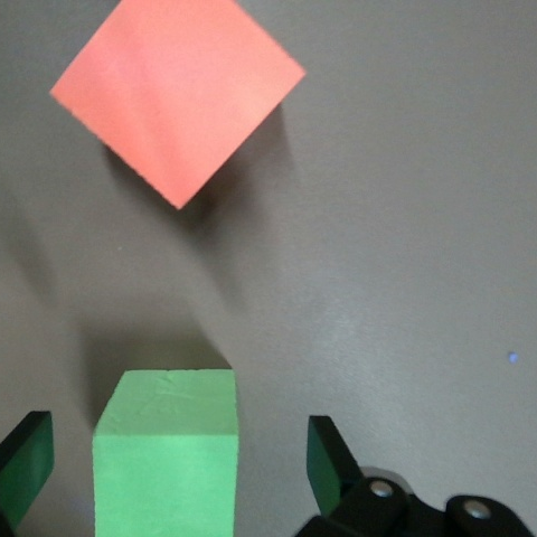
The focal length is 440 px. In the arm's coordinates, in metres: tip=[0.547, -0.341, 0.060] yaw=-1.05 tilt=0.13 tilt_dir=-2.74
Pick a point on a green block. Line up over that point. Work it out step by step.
Green block: pixel (168, 449)
Where the gripper would land: (184, 411)
Gap right in the picture ≈ -0.005 m
Gap up in the picture ≈ -0.010 m
Picture right, in the arm's axes = (cos(yaw), sin(yaw)) = (cos(-1.05), sin(-1.05)) = (0.498, -0.867)
Picture up, in the arm's axes = (-sin(yaw), cos(yaw)) = (0.867, 0.498)
Move = gap right × picture right + gap up × picture up = -0.005 × (0.498, -0.867) + (-0.010) × (0.867, 0.498) = (-0.011, -0.001) m
Target = tip + move = (0.547, -0.341) + (-0.011, -0.001) = (0.536, -0.342) m
Length of the move = √((-0.011)² + (-0.001)²) = 0.011 m
Lined up before moving (within 0.02 m)? 0.011 < 0.02, so yes
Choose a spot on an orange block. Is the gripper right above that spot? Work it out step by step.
Orange block: pixel (179, 96)
Where the gripper would land: (184, 411)
Gap right in the picture ≈ 0.003 m
Gap up in the picture ≈ 0.123 m
Picture right, in the arm's axes = (cos(yaw), sin(yaw)) = (cos(-1.05), sin(-1.05)) = (0.498, -0.867)
Picture up, in the arm's axes = (-sin(yaw), cos(yaw)) = (0.867, 0.498)
Move = gap right × picture right + gap up × picture up = 0.003 × (0.498, -0.867) + 0.123 × (0.867, 0.498) = (0.108, 0.059) m
Target = tip + move = (0.547, -0.341) + (0.108, 0.059) = (0.655, -0.282) m
Length of the move = √(0.108² + 0.059²) = 0.123 m
Lined up (within 0.02 m)? 0.123 ≥ 0.02, so no
